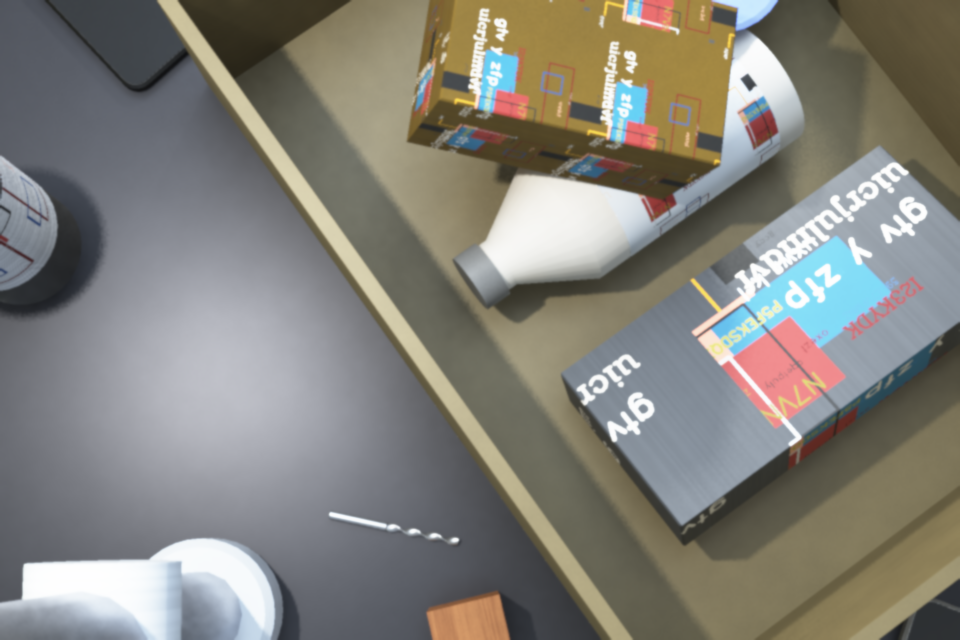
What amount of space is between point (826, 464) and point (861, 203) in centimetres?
13.1

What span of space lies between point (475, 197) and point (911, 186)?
215mm

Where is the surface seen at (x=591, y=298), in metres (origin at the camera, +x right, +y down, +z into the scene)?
(0.057, -0.011, 0.670)

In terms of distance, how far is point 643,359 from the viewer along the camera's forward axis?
2.047 ft

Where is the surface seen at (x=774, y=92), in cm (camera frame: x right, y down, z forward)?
(13.9, -10.7, 61.9)

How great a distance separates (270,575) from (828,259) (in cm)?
30.9

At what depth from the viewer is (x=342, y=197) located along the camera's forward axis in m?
0.677

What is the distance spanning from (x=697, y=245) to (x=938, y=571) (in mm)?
212

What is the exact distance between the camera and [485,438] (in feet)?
1.778

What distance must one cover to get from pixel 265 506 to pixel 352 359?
0.085 m

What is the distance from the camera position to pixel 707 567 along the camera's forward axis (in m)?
0.649

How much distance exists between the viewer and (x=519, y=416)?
66.1cm

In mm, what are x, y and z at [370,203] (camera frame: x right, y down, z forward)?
(-57, -60, 677)

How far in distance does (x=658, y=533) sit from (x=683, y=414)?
0.076m

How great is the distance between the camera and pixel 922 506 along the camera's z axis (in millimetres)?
654

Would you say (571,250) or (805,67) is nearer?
(571,250)

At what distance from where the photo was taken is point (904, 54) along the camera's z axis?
65.9cm

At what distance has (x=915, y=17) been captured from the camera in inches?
24.76

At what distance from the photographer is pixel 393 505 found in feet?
2.154

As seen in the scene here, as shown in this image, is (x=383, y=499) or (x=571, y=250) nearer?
(x=571, y=250)
